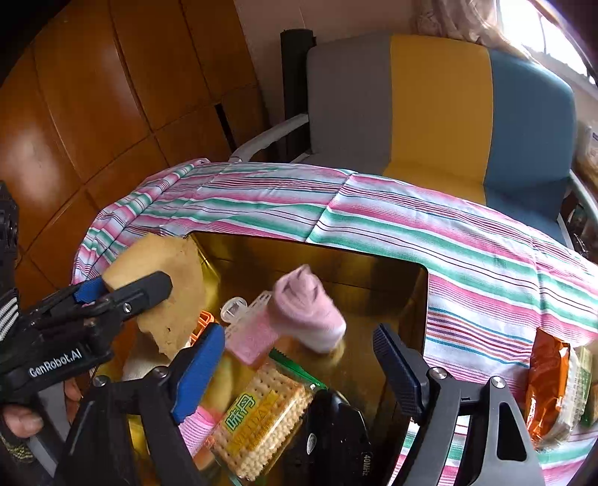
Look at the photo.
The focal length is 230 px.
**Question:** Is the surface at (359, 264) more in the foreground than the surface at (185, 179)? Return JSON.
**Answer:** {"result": true}

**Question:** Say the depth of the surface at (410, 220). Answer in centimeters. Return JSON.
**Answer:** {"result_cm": 28.0}

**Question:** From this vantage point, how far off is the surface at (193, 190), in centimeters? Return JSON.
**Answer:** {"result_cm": 49.9}

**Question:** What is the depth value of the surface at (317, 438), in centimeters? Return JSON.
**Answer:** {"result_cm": 12.4}

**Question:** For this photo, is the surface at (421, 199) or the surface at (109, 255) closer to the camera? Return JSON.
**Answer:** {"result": "surface at (421, 199)"}

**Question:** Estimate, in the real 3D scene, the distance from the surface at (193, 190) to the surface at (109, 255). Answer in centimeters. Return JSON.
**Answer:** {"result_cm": 27.1}

